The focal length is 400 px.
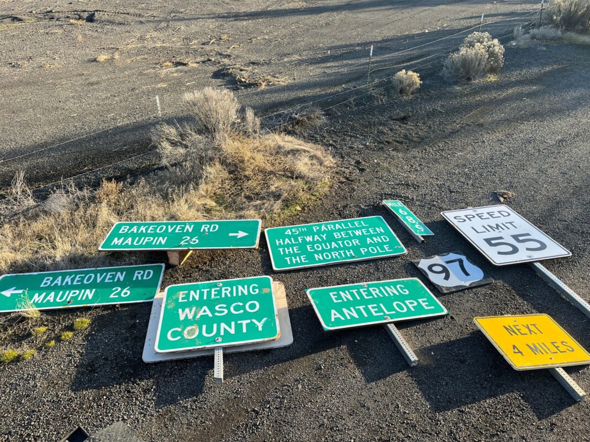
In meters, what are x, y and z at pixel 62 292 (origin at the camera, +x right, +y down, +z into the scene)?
(-2.60, 0.80, 4.45)

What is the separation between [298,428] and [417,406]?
1.01 m

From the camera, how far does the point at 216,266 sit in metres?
5.08

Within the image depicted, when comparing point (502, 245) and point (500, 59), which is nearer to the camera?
point (502, 245)

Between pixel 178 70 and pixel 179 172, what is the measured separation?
871cm

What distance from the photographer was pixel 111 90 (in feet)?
41.8

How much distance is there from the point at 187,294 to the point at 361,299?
185 cm

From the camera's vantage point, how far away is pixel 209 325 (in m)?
3.85

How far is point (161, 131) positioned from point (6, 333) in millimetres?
5604

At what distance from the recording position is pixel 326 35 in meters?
19.0

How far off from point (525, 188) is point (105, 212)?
268 inches

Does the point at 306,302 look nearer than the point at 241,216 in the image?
Yes

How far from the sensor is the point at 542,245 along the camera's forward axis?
5203mm

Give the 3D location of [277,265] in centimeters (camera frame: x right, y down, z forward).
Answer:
(-22, 55, 496)

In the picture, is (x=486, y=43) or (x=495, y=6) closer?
(x=486, y=43)

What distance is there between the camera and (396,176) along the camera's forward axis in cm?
729

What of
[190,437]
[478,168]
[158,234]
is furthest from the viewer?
[478,168]

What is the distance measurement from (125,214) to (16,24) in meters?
20.5

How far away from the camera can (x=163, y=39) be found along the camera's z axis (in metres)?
18.3

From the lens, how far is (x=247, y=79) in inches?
526

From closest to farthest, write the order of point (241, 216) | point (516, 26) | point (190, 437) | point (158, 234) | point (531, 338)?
1. point (190, 437)
2. point (531, 338)
3. point (158, 234)
4. point (241, 216)
5. point (516, 26)

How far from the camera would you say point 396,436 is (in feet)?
10.2

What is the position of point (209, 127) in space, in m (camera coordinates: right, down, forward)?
(-1.80, -1.97, 8.38)
